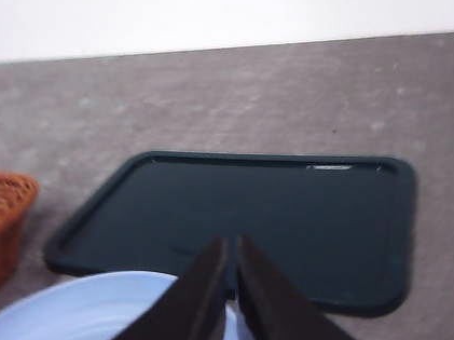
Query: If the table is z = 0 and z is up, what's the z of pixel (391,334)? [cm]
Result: 0.0 centimetres
